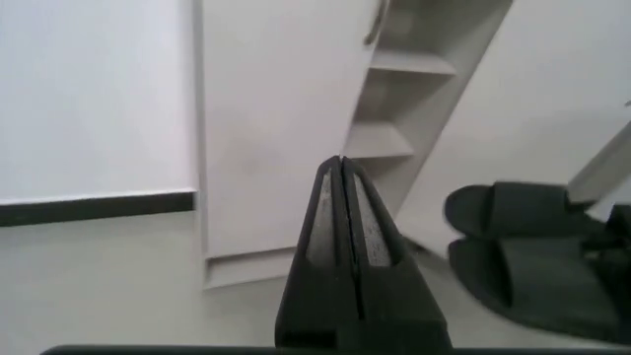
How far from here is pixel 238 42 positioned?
0.340 metres

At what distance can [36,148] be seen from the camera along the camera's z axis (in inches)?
20.99

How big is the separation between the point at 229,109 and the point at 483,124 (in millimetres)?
415

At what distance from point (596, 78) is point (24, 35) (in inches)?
31.20

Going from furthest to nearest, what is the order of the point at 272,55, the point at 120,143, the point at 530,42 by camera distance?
the point at 120,143, the point at 530,42, the point at 272,55

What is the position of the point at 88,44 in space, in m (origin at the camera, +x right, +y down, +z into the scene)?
(-0.340, -0.205, 0.483)

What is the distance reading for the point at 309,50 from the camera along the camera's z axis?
1.251 feet

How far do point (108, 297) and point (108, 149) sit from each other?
1.084 feet

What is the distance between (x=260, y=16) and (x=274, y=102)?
9.9 cm

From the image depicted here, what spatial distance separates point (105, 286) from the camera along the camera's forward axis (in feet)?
2.276

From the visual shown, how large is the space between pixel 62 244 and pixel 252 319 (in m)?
0.410

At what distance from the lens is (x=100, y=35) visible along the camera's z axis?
482 mm

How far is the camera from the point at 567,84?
0.446 metres

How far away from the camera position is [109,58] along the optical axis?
19.80 inches

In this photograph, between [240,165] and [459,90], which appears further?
[459,90]

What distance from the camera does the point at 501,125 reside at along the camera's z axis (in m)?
0.517

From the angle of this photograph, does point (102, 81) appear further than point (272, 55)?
Yes

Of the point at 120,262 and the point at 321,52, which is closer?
the point at 321,52

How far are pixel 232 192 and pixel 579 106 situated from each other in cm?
50.8

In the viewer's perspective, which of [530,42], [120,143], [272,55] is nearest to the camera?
[272,55]

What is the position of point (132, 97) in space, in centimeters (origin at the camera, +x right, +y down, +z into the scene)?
(-30.7, -14.2, 54.6)

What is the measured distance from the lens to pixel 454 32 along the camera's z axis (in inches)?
19.74

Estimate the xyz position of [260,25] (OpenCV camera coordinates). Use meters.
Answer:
(-0.055, -0.165, 0.341)
